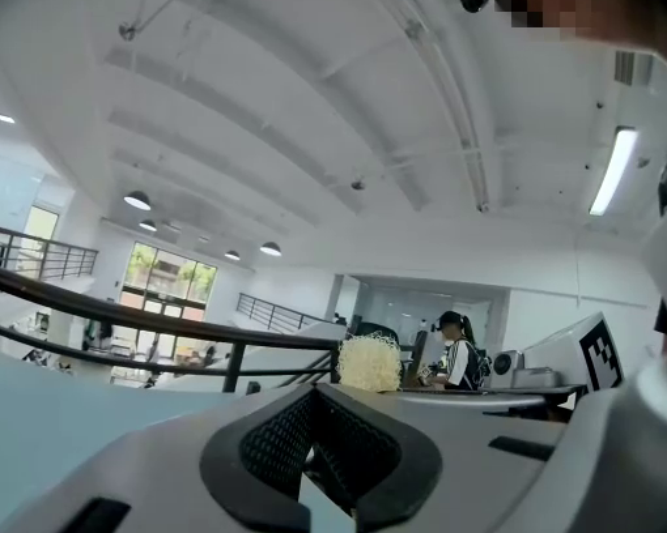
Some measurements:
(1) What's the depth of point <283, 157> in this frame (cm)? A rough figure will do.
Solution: about 350 cm
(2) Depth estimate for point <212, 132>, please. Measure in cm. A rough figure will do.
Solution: about 292 cm
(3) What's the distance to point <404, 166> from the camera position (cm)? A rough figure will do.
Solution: about 298 cm
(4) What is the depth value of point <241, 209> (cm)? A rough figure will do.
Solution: about 525 cm
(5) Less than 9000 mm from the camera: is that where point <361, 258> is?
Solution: yes
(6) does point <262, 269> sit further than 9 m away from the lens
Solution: no
